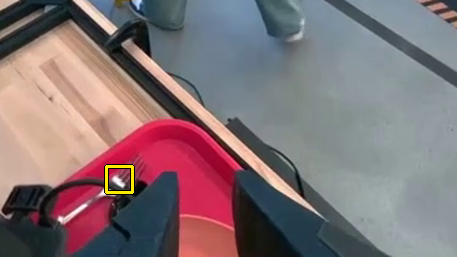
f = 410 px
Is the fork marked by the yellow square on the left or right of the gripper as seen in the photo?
That's left.
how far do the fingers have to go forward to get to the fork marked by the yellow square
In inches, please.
Approx. 14.6 inches.
